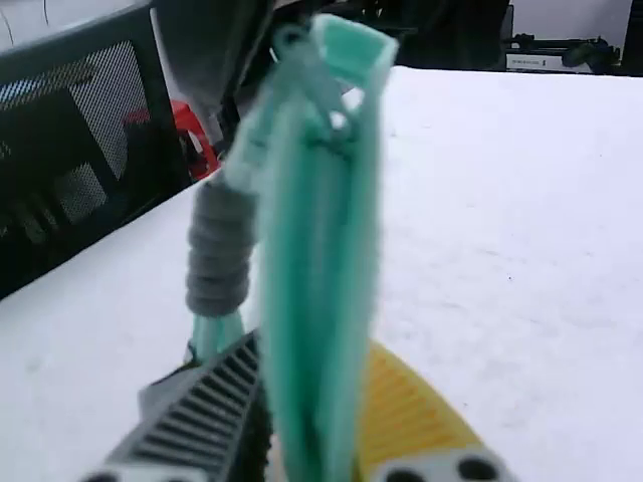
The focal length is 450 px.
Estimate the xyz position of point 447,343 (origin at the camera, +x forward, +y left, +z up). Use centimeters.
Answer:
(29.1, -8.0, -6.5)

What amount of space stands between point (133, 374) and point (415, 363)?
0.19 meters

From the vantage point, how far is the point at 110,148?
0.63 m

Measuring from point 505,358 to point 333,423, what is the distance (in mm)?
215

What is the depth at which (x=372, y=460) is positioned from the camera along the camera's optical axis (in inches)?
3.35

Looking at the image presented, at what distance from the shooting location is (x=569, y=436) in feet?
0.75

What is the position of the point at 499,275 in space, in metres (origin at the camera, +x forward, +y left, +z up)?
(0.337, -0.131, -0.025)

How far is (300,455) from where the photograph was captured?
9.3 cm

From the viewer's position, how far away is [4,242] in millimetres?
569

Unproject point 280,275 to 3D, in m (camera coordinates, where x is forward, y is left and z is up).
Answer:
(0.094, 0.009, -0.007)

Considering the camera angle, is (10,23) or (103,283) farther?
(10,23)

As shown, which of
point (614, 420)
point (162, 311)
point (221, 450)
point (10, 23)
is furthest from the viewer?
point (10, 23)

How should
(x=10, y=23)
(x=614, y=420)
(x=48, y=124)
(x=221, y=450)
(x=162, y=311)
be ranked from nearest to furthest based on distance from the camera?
(x=221, y=450)
(x=614, y=420)
(x=162, y=311)
(x=48, y=124)
(x=10, y=23)

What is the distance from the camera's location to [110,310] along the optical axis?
37.1 centimetres

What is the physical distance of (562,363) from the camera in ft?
0.88

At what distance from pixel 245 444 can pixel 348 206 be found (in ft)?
0.17

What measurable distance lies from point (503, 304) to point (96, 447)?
0.27 metres

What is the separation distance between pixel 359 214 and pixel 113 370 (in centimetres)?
28.9

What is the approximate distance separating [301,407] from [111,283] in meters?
0.35

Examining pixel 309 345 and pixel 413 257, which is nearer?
pixel 309 345

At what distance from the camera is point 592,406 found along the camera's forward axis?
242 mm

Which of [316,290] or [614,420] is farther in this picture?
[614,420]

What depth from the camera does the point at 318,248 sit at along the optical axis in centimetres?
9.5
